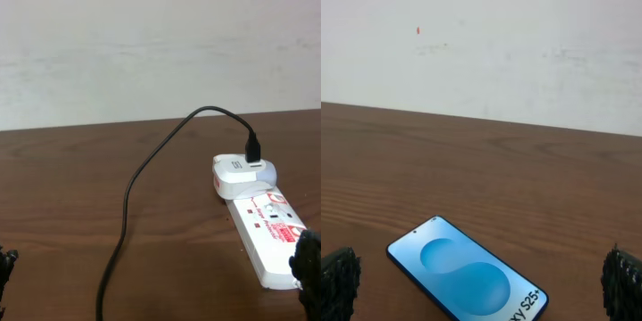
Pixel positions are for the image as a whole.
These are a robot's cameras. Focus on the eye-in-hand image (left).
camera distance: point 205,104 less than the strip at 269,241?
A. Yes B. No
B
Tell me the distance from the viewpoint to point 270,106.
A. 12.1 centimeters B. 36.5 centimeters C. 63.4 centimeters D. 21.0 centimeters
C
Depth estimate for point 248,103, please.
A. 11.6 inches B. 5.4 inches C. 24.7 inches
C
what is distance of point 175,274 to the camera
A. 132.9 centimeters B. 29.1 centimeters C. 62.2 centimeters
B
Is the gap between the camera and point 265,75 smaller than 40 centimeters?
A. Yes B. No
B
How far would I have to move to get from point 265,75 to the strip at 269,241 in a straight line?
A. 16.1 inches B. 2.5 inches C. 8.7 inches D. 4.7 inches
A
